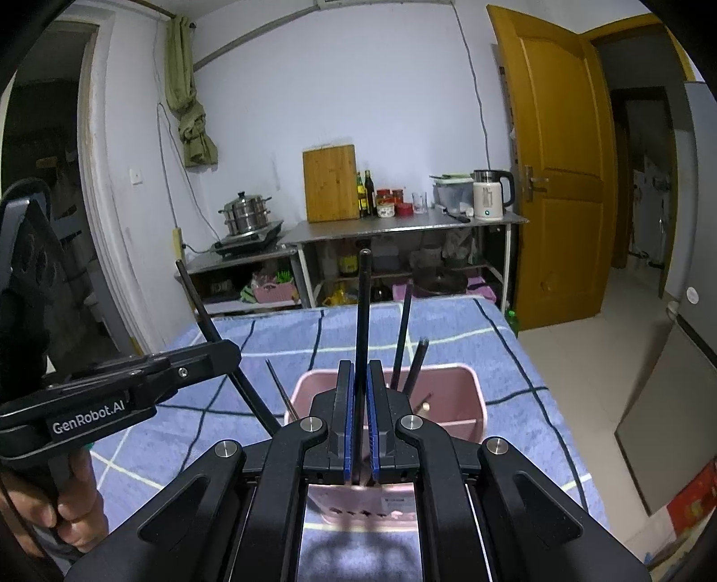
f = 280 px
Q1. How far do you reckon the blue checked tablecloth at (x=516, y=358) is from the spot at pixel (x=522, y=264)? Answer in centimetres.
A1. I get 114.9 centimetres.

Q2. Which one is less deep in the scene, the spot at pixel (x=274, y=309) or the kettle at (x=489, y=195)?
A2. Closer: the kettle at (x=489, y=195)

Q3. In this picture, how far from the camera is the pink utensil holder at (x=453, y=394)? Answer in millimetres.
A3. 220 millimetres.

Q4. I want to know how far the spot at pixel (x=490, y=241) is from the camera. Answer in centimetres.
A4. 147.5 centimetres from the camera.

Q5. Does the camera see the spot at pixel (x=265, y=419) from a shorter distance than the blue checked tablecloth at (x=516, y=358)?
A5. yep

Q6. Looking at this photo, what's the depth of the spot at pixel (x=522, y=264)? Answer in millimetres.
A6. It's 1277 millimetres away.

